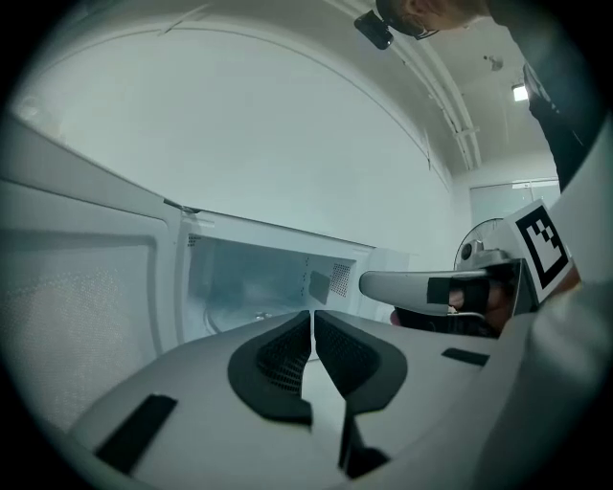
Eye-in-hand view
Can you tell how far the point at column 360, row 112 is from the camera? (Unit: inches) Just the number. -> 29.1
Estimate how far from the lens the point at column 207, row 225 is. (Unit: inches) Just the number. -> 6.4
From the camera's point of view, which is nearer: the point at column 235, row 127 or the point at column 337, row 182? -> point at column 235, row 127
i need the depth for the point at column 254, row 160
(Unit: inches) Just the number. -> 18.2
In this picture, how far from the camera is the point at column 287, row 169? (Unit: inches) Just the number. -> 20.5
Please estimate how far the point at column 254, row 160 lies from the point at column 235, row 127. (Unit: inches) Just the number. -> 6.3
